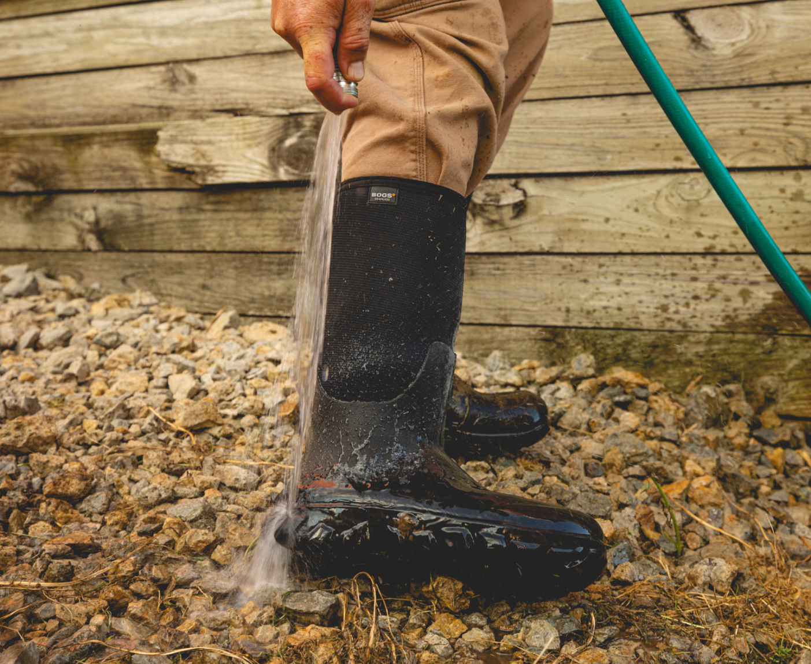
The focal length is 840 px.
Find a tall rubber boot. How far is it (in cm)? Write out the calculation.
Pixel: (403, 418)
Endpoints: (351, 181), (452, 574)
Span in pixels = √((452 − 351)² + (574 − 181)²) = 406 px
Physical span ≈ 39.1 cm
Distance = focal length × physical span / span in pixels = 840 × 39.1 / 406 = 80.9 cm
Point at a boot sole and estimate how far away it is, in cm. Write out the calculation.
Pixel: (447, 544)
Endpoints: (293, 527), (605, 559)
Span in pixels = √((605 − 293)² + (559 − 527)²) = 314 px
Physical span ≈ 29.1 cm
Distance = focal length × physical span / span in pixels = 840 × 29.1 / 314 = 77.8 cm
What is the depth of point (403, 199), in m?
0.80
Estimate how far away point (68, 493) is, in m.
0.94
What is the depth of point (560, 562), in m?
0.77
